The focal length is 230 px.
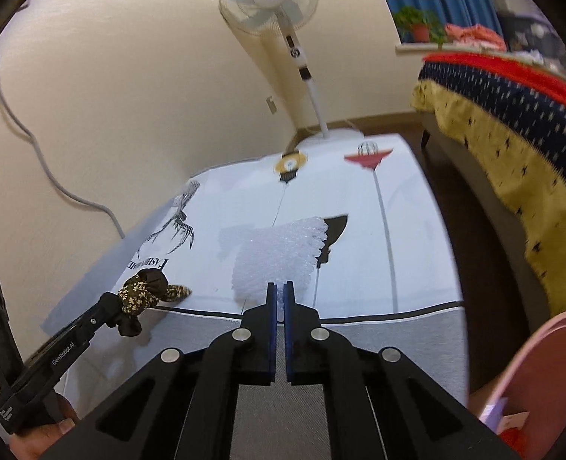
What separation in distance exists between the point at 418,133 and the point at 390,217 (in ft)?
3.973

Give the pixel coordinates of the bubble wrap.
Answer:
(279, 252)

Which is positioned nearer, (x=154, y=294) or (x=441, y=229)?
(x=441, y=229)

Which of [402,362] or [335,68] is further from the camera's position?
[335,68]

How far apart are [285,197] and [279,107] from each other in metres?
1.060

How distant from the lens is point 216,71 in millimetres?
655

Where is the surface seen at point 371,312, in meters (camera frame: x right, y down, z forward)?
(0.068, 0.063, 0.159)

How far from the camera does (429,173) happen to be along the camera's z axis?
0.817m

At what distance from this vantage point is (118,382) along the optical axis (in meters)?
0.171

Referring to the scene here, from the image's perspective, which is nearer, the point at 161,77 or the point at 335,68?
the point at 161,77

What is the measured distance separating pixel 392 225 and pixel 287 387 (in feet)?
0.572

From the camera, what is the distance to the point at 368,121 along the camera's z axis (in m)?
1.232

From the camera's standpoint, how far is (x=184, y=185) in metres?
0.509

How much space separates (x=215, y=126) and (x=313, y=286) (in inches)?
25.04

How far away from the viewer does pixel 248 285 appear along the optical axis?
166mm

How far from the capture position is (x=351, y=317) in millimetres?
163

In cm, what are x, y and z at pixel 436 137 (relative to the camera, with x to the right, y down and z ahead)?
(57.4, -34.7, 66.8)

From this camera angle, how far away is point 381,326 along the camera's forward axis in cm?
14.7
